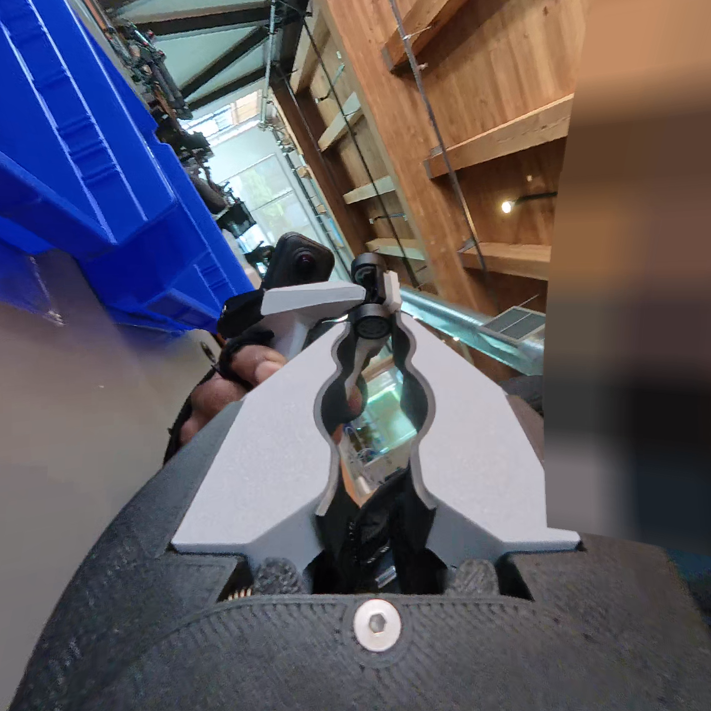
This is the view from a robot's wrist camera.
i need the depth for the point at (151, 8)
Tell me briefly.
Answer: 4.69m.
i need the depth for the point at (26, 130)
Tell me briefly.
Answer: 0.30m.
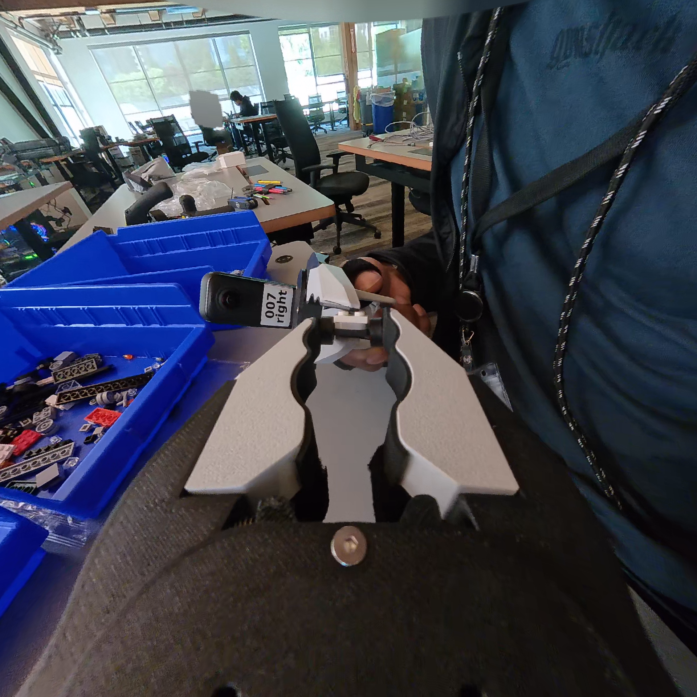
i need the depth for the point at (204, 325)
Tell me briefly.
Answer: 0.34m.
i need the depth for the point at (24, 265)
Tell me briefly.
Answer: 2.10m.
